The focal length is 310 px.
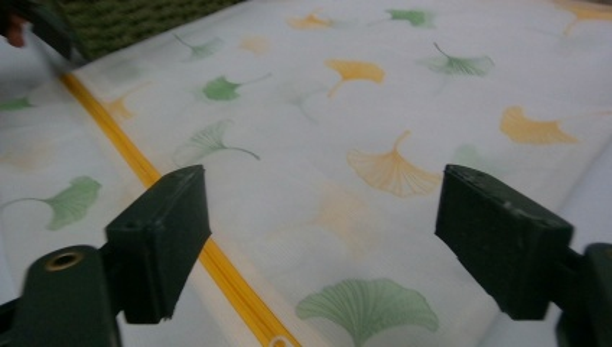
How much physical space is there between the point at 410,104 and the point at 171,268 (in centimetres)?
21.0

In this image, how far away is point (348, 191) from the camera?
0.601 ft

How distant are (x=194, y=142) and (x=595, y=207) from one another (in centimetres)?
24.5

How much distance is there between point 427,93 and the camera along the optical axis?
24.3cm

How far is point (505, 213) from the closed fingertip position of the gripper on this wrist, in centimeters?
5.5

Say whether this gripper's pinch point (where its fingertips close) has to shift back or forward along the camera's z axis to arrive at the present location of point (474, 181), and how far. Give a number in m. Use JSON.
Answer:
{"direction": "back", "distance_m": 0.027}

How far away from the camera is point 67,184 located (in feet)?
0.707

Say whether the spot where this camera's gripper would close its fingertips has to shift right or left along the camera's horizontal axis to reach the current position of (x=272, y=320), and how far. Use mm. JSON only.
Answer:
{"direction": "left", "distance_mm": 23}

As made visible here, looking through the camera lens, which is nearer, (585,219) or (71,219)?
(585,219)

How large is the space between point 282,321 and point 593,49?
0.322 metres

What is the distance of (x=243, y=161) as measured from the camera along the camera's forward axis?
210mm

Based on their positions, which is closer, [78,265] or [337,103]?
[78,265]

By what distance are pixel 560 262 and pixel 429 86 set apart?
8.22 inches

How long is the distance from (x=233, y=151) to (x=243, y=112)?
0.150ft

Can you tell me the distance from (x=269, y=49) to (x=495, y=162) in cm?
23.6

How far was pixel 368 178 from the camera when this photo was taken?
0.619 feet

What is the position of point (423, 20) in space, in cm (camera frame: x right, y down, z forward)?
(12.5, -16.1, 33.0)

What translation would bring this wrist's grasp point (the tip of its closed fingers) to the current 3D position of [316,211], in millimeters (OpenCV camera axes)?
(-2, 15, 63)

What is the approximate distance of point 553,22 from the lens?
0.296 metres

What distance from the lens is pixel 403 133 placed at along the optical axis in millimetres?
214

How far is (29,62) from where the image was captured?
36.8cm

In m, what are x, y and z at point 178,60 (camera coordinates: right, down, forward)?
(-0.134, -0.119, 0.329)

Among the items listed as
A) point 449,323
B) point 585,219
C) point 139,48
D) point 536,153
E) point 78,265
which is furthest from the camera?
point 139,48

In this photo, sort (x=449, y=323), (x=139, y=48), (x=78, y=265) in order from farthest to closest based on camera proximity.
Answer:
1. (x=139, y=48)
2. (x=449, y=323)
3. (x=78, y=265)

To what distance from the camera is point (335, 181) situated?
0.189 m

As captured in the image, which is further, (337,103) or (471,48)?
(471,48)

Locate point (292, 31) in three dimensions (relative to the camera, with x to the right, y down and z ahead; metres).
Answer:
(-0.014, -0.157, 0.347)
